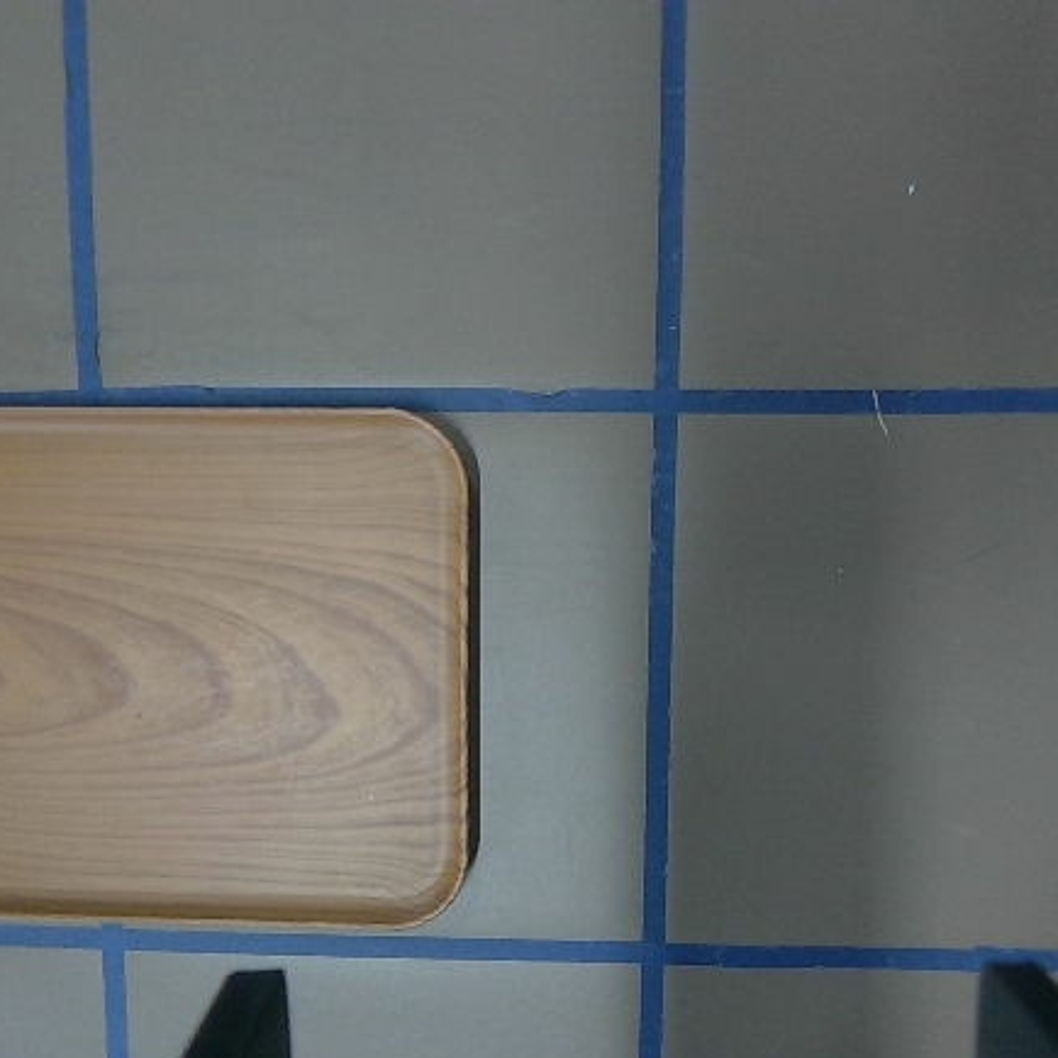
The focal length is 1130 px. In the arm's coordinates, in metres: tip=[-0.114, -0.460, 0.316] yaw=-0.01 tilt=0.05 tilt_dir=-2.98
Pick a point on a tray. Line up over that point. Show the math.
Tray: at (106, 664)
Spot straight below the gripper: (608, 635)
Error right in the picture ≈ -0.218 m
Error up in the picture ≈ -0.012 m
Picture right, in the arm's axes = (cos(yaw), sin(yaw)) = (cos(-0.01), sin(-0.01)) = (1.000, -0.010)
Picture up, in the arm's axes = (-sin(yaw), cos(yaw)) = (0.010, 1.000)
Move = error right · picture right + error up · picture up = -0.218 · (1.000, -0.010) + (-0.012) · (0.010, 1.000) = (-0.218, -0.010) m
New position = tip + move = (-0.114, -0.460) + (-0.218, -0.010) = (-0.332, -0.470) m
Distance to move = √((-0.218)² + (-0.010)²) = 0.218 m
Already lined up (within 0.02 m)? 0.218 ≥ 0.02, so no
